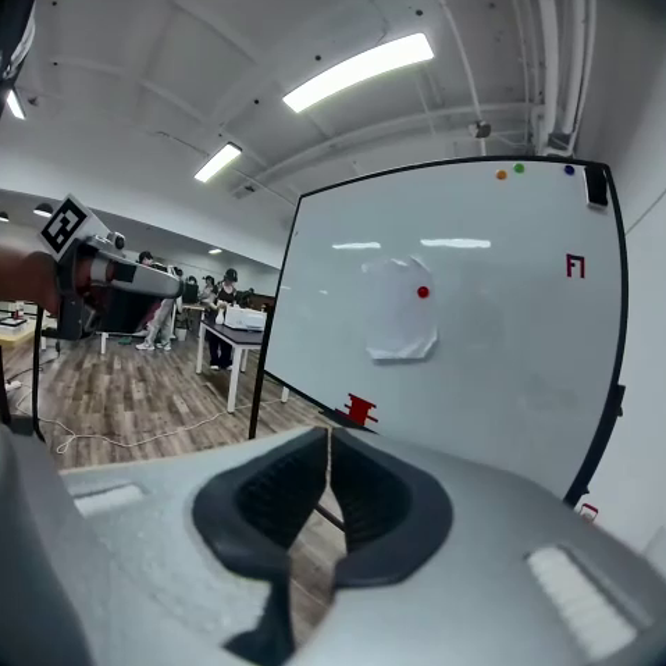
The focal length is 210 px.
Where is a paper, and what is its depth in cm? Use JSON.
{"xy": [402, 324], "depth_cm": 58.7}
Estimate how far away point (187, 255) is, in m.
4.469
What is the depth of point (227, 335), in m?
2.130
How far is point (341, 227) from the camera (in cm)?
78.6
